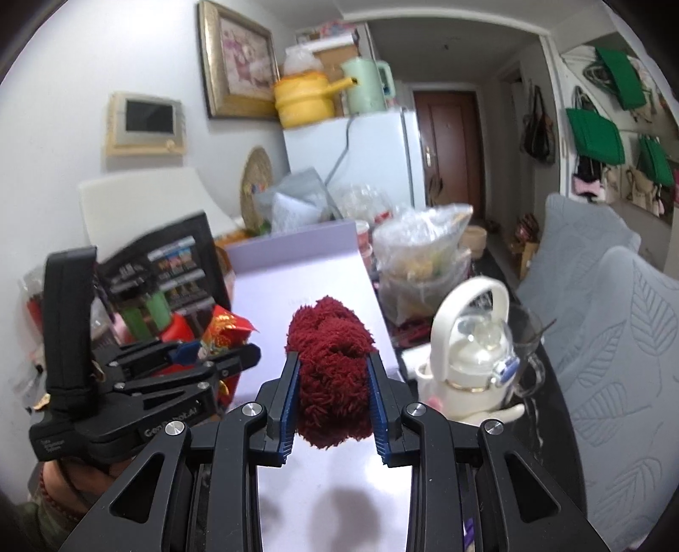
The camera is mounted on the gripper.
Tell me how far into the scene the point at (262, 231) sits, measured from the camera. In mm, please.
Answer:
631 mm
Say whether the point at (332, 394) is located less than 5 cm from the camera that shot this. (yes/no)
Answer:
no
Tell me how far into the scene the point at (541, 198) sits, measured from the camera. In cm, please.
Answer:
158.8 cm
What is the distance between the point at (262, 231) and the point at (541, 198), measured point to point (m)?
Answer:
2.234 m
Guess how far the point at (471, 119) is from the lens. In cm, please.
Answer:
268.5 cm
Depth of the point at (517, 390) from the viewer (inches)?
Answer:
10.7 in
